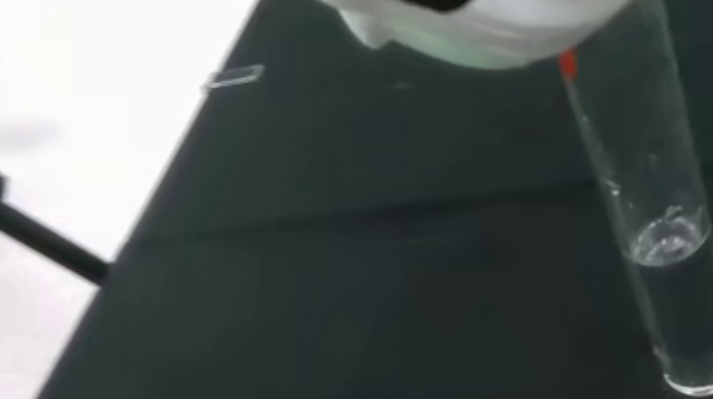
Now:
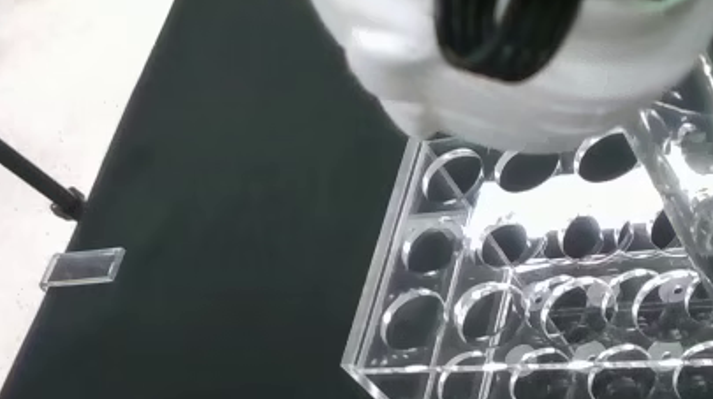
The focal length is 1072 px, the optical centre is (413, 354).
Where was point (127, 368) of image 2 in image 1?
out of view
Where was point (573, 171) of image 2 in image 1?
out of view
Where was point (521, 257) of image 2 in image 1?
out of view
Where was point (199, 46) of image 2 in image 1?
[105, 361]
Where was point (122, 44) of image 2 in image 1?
[14, 270]
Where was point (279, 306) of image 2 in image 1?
out of view
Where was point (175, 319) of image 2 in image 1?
out of view
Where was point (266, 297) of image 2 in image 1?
out of view
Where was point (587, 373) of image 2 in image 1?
out of view
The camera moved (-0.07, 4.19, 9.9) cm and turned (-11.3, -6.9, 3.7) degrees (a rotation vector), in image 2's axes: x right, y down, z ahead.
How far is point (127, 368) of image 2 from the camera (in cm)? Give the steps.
In image 1: out of view, so can't triangulate
Depth by eye ~ 44.7 cm
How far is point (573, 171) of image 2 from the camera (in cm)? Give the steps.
In image 1: out of view, so can't triangulate
Depth by eye ~ 31.0 cm
